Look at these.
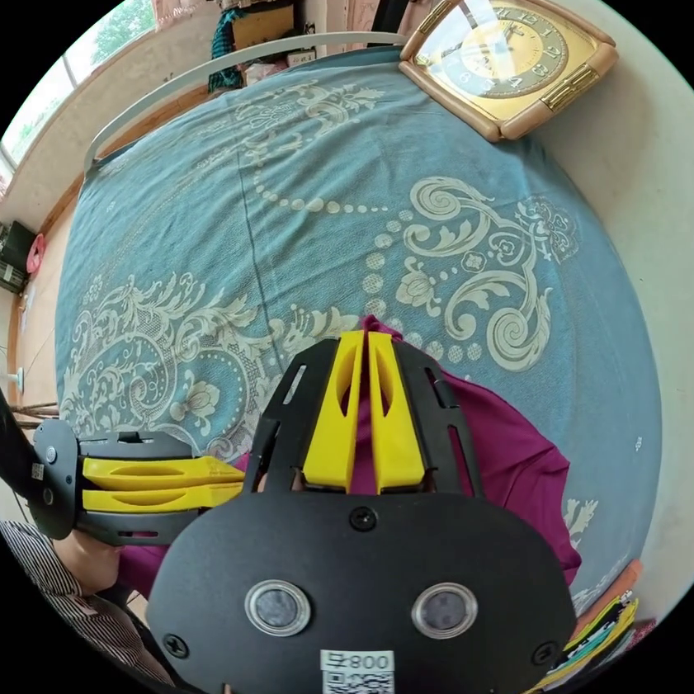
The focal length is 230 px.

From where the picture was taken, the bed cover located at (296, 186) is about 198 millimeters away.
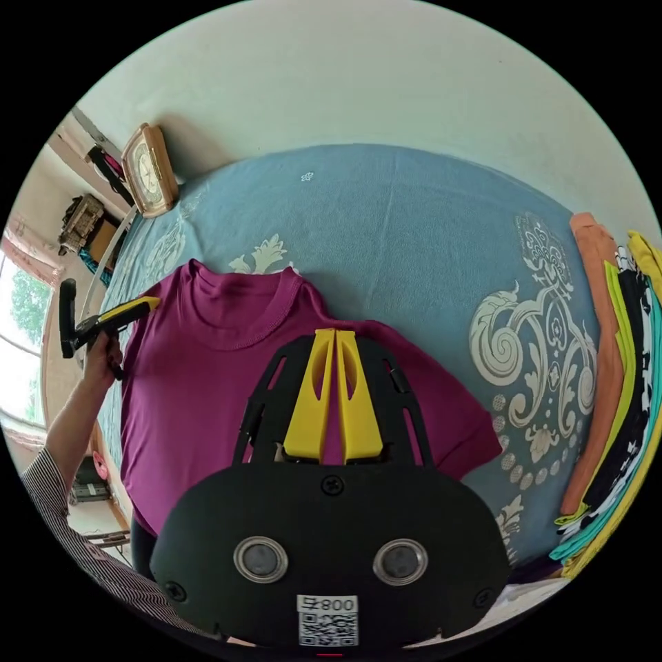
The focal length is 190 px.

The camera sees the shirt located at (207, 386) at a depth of 199 millimeters.
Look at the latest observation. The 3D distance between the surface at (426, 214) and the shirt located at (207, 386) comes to 325 millimeters.
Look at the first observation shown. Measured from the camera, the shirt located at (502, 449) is 145 millimeters away.
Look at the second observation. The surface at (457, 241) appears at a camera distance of 165 millimeters.
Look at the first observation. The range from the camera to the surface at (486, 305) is 175 millimeters.
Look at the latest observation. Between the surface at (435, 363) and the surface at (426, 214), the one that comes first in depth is the surface at (435, 363).
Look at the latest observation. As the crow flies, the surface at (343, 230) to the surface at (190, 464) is 352 millimeters.
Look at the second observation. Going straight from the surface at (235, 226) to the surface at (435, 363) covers 325 millimeters.
